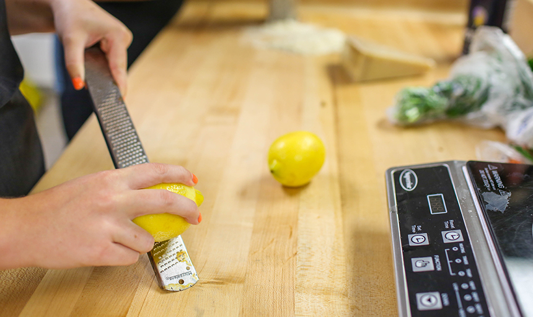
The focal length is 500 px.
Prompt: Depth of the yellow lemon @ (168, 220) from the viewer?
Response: 47.6 cm

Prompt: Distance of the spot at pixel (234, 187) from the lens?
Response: 62.3 cm

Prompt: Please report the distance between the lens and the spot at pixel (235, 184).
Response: 62.7 cm

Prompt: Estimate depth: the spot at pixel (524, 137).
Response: 65.5 cm

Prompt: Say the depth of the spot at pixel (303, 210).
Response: 58.6 cm

